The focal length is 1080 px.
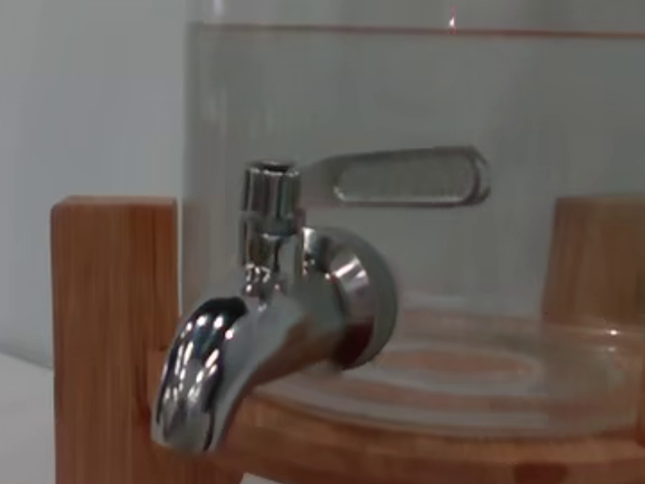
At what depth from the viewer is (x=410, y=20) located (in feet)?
0.76

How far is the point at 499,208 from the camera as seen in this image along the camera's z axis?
9.32 inches

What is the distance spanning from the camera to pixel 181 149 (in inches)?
20.47

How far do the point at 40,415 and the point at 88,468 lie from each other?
256mm

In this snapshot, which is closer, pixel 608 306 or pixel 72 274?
pixel 608 306

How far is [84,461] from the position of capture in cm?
29.8

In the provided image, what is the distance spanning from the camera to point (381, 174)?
0.20 metres

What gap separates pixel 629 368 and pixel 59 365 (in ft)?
0.49

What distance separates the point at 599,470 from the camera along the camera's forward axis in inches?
9.12

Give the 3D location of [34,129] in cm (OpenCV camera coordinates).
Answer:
(-15.6, -6.1, 59.0)

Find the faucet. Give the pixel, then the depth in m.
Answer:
[267,320], 0.213 m

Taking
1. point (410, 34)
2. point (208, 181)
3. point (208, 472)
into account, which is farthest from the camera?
point (208, 472)

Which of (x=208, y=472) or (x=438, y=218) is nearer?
(x=438, y=218)

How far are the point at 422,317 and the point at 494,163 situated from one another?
0.124 feet

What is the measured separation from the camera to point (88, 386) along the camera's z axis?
296 mm

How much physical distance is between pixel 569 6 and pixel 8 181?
444 mm

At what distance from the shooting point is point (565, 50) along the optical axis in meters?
0.23

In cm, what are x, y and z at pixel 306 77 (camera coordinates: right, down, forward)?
(-0.4, -3.6, 23.9)

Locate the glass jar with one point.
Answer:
(479,109)
